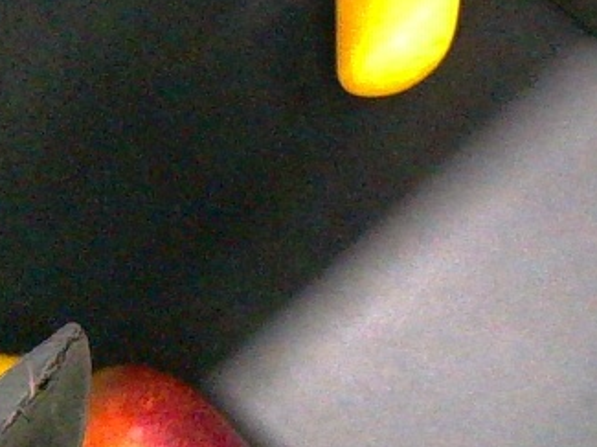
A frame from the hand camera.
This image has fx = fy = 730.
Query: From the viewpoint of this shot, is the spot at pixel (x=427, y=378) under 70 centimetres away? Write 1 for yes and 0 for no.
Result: 1
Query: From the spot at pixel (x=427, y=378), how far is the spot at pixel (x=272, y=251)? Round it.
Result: It's about 10 centimetres.
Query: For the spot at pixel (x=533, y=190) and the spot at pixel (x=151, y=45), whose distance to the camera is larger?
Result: The spot at pixel (x=151, y=45) lies farther out.
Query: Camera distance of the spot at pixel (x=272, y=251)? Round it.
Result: It's about 39 centimetres away.
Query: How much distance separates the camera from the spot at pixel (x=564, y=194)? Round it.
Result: The camera is 37 centimetres from the spot at pixel (x=564, y=194).
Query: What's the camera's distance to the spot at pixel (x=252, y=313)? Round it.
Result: Somewhere near 38 centimetres.
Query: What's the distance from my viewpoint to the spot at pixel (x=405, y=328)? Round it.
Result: Roughly 37 centimetres.
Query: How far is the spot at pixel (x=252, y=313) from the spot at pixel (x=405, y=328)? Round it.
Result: approx 8 centimetres
